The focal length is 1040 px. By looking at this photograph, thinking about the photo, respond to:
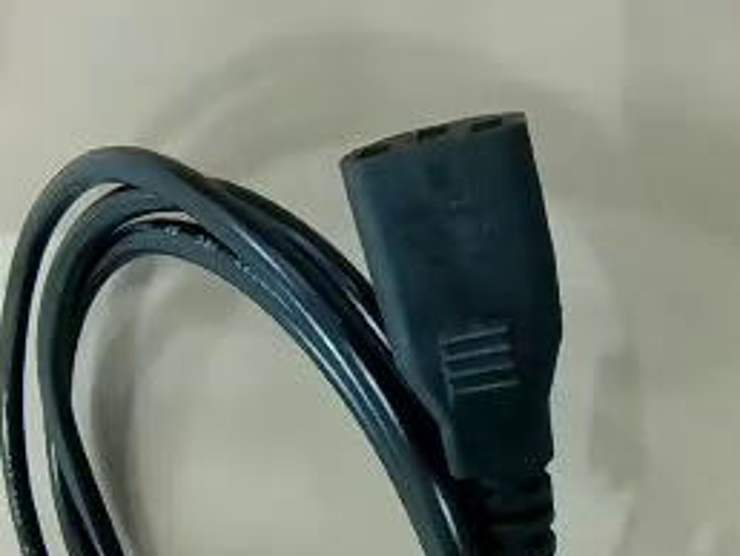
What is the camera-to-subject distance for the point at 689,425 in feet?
0.565

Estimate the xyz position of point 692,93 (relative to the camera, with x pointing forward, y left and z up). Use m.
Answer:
(0.162, -0.052, 0.031)

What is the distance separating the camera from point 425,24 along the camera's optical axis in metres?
0.185

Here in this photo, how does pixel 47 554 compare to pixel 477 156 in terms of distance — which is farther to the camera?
pixel 47 554

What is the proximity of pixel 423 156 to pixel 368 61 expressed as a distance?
0.083 metres

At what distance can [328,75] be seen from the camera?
19.8 centimetres

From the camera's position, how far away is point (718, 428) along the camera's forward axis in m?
0.169

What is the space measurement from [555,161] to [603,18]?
0.026 m

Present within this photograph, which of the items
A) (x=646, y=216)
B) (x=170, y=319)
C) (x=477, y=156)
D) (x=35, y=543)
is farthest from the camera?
(x=35, y=543)

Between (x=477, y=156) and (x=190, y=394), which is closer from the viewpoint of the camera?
(x=477, y=156)

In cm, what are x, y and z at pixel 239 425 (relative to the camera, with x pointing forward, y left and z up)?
(22.6, 2.9, -3.2)

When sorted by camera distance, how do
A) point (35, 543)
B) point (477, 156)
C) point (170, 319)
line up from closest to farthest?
point (477, 156) → point (170, 319) → point (35, 543)

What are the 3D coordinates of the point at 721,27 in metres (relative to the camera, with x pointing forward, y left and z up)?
(0.158, -0.056, 0.041)

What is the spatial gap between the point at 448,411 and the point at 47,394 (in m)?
0.133

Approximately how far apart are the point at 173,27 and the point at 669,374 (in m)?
0.125

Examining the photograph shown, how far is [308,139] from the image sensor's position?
0.665ft

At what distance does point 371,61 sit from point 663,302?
0.070 meters

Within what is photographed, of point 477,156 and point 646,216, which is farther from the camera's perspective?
point 646,216

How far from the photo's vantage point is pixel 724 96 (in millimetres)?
159

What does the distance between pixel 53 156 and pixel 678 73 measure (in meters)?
0.149

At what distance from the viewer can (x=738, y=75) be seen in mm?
158

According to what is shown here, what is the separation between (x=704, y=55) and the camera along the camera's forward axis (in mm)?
160

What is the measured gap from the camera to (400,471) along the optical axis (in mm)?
130
